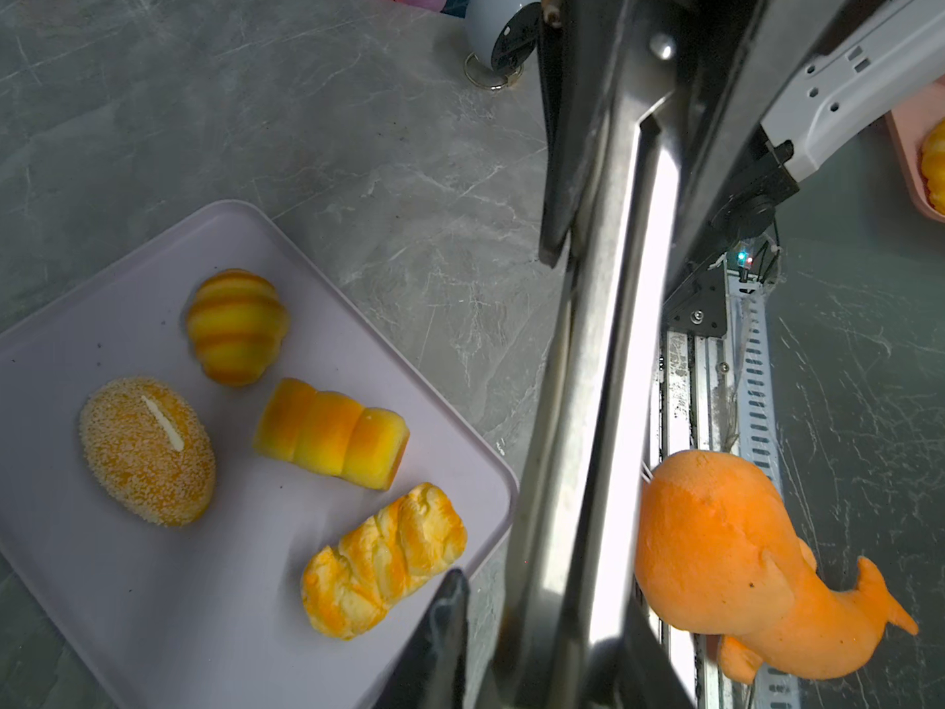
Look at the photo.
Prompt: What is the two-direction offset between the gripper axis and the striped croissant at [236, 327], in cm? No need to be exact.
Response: 22 left; 5 down

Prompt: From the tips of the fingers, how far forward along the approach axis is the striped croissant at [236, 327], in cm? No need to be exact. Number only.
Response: 25

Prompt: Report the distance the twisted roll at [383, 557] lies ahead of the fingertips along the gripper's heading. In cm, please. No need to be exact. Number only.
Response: 15

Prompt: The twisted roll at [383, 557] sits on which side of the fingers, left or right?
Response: left

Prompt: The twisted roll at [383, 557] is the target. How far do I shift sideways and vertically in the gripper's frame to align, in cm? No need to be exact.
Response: 10 left; 17 down

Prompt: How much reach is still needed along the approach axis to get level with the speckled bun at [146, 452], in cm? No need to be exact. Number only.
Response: 17

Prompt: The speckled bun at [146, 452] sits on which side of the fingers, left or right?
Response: left

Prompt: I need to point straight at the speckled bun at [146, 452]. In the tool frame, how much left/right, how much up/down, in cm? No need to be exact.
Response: 25 left; 11 down

